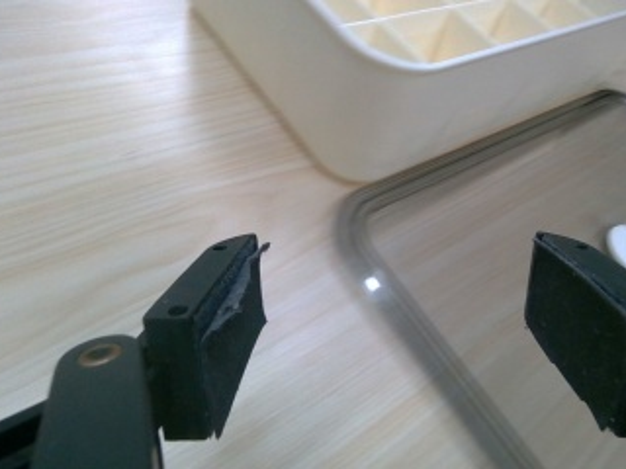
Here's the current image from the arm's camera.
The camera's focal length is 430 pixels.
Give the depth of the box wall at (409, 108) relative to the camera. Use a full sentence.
In this image, the depth of the box wall at (409, 108) is roughly 16.9 cm.
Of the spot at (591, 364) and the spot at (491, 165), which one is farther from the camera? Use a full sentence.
Of the spot at (491, 165) and the spot at (591, 364), the camera is farther from the spot at (491, 165).
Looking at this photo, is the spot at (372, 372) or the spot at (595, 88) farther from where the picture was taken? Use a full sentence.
Between the spot at (372, 372) and the spot at (595, 88), the more distant from the lens is the spot at (595, 88).
